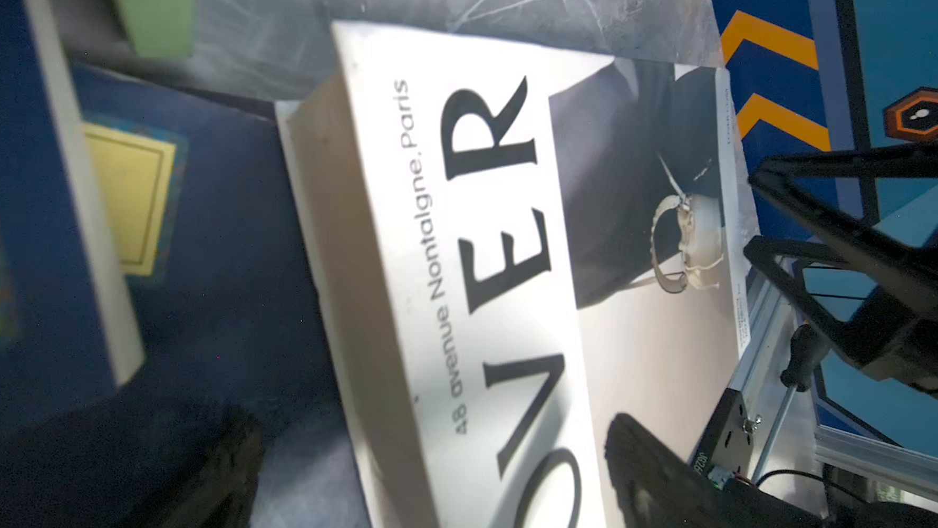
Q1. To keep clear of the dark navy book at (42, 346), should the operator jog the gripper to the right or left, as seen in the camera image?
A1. right

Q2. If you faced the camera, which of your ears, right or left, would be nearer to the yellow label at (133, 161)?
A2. right

